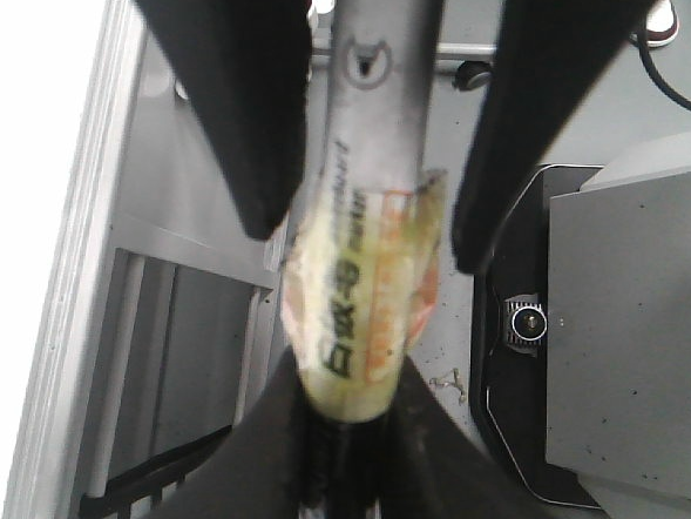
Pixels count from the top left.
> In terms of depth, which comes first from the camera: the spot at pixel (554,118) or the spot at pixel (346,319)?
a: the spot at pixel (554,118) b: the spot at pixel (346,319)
a
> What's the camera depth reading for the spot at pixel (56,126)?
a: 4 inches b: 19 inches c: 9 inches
c
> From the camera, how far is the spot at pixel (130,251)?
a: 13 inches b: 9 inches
a
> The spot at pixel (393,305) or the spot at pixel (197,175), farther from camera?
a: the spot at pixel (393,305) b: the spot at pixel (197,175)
b
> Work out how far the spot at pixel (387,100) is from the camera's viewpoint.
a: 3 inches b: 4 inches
a
